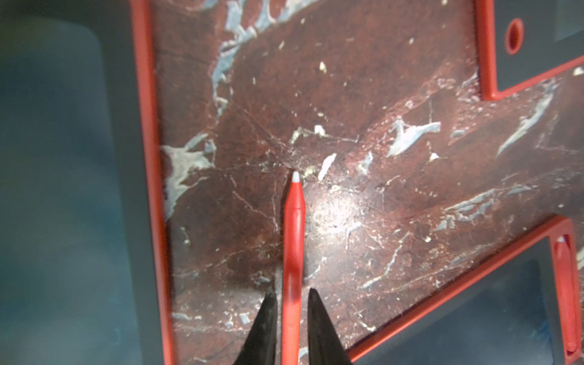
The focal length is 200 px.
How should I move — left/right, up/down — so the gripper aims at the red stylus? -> 0.1 cm right, 4.2 cm up.
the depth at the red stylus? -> 8.3 cm.
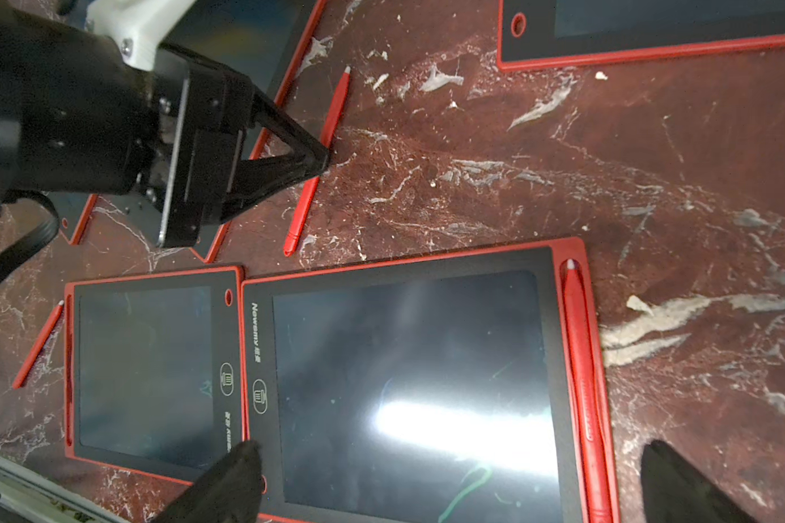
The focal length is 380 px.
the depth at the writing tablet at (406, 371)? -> 21.1 cm.
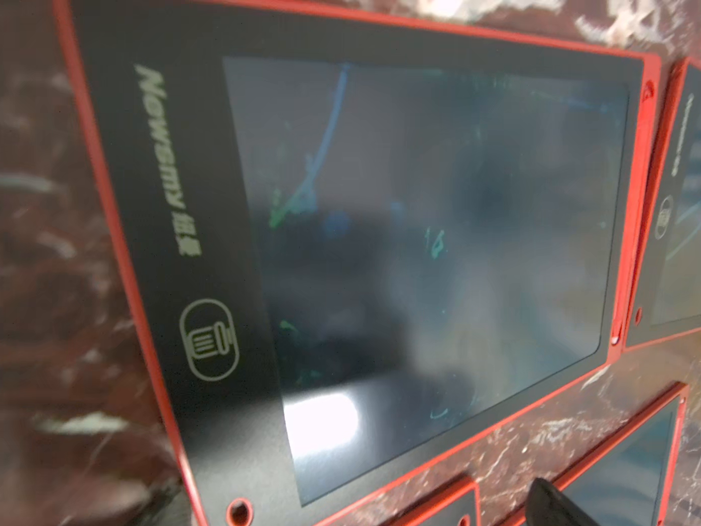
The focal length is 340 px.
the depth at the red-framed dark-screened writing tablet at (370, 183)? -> 10.0 cm.
